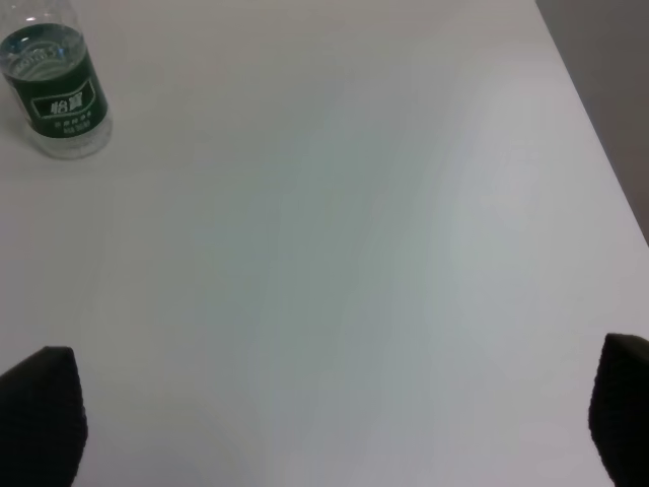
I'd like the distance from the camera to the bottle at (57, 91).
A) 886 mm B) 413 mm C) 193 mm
B
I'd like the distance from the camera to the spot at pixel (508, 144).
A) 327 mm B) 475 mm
B
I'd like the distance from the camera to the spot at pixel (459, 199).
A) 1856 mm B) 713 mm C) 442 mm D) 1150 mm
C
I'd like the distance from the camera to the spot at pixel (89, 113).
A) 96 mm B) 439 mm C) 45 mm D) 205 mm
B
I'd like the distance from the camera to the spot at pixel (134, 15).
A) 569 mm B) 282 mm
A
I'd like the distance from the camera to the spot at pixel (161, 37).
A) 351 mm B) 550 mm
B
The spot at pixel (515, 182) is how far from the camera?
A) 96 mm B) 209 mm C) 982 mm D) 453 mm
D
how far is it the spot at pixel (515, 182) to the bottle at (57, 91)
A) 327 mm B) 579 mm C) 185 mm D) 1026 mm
A
